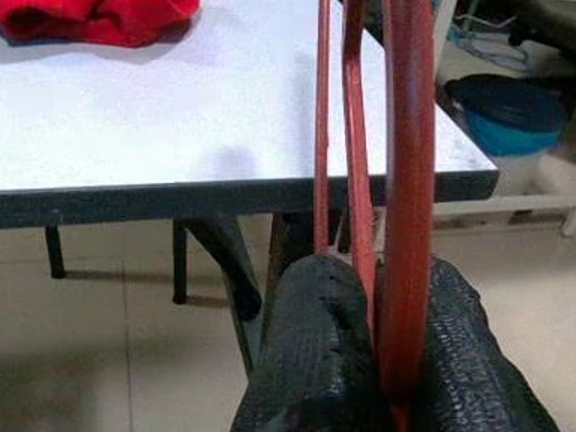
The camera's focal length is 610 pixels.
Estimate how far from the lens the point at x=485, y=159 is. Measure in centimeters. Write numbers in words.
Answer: twenty-nine centimetres
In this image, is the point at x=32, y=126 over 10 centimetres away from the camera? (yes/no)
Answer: yes
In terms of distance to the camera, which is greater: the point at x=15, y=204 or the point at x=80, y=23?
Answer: the point at x=80, y=23
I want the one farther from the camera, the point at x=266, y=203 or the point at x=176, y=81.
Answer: the point at x=176, y=81
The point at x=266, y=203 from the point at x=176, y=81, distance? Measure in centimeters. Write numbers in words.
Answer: nine centimetres
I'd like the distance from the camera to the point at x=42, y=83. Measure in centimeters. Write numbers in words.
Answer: twenty-nine centimetres
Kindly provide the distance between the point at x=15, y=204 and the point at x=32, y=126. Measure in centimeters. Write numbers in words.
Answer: five centimetres
